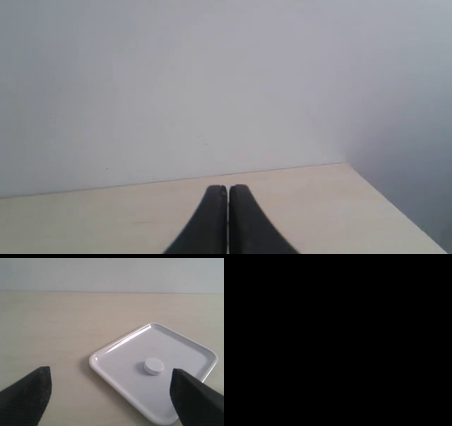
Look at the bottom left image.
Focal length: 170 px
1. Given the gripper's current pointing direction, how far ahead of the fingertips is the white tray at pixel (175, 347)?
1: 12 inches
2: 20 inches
1
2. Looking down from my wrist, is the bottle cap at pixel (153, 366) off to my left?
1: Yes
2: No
2
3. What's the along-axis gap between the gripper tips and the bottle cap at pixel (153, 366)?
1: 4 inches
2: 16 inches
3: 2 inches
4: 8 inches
4
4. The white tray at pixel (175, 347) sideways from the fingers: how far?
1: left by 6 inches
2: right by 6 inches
2
